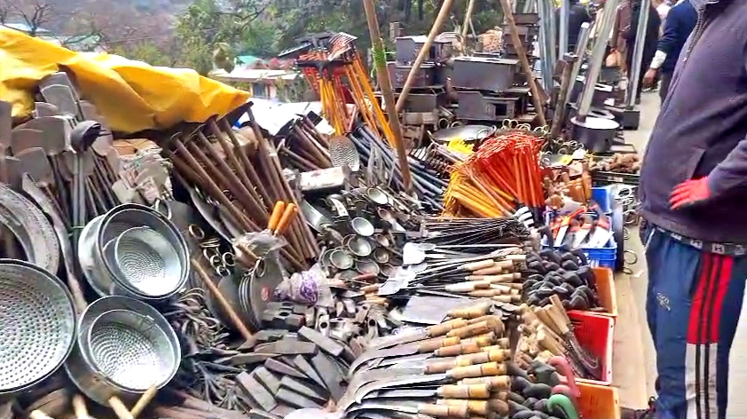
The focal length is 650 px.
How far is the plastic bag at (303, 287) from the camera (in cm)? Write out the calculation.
Endpoints: (274, 295), (332, 295)
True span ≈ 33.6 cm
Span in pixels = 332 − 274 = 58 px
Depth = focal length × true span ÷ span in pixels = 650 × 33.6 ÷ 58 = 376.6 cm
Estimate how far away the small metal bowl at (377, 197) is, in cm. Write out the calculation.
Endpoints: (366, 190), (389, 202)
True span ≈ 19.1 cm
Span in pixels = √((389 − 366)² + (202 − 190)²) = 26 px
Depth = focal length × true span ÷ span in pixels = 650 × 19.1 ÷ 26 = 477.5 cm
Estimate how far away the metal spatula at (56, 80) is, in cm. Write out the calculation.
Endpoints: (38, 84), (80, 97)
True span ≈ 23.1 cm
Span in pixels = √((80 − 38)² + (97 − 84)²) = 44 px
Depth = focal length × true span ÷ span in pixels = 650 × 23.1 ÷ 44 = 341.3 cm
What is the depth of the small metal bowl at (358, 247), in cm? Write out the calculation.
Endpoints: (347, 246), (372, 246)
True span ≈ 16.7 cm
Span in pixels = 372 − 347 = 25 px
Depth = focal length × true span ÷ span in pixels = 650 × 16.7 ÷ 25 = 434.2 cm
